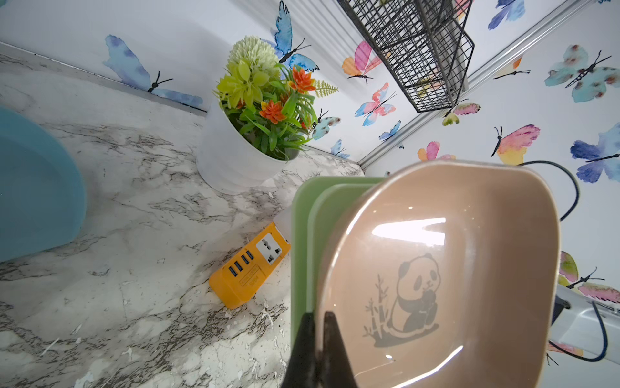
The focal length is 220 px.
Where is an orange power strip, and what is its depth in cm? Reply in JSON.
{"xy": [249, 270], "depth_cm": 27.4}
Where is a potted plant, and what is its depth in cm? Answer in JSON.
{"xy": [258, 111], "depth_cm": 25.1}
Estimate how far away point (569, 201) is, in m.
0.55
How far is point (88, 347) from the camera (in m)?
0.17
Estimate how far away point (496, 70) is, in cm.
65.4
